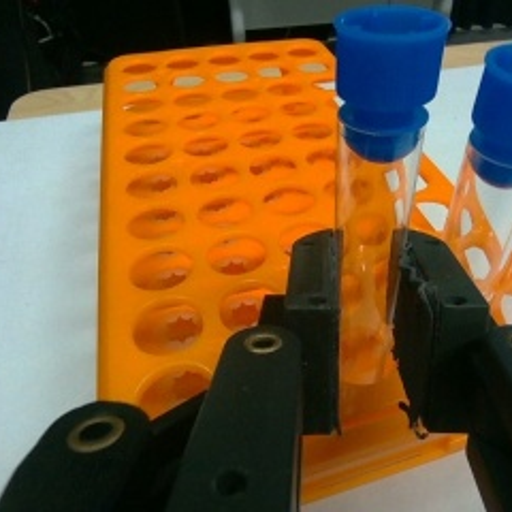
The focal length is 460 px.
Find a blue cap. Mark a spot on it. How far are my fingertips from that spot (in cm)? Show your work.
Where the fingertips would meet: pixel (365, 284), depth ≈ 11.2 cm
Blue cap: pixel (393, 37), depth ≈ 5.6 cm
Forward = object depth − fingertip depth = 5.6 − 11.2 = -5.6 cm
Right of the fingertips ≈ -0.2 cm
Down from the fingertips ≈ -3.3 cm
Straight-line distance = √(forward² + right² + down²) = √((-5.6)² + (-0.2)² + (-3.3)²) = 6.5 cm
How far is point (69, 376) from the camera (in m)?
0.17
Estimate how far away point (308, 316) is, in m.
0.08
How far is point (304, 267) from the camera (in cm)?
8.7
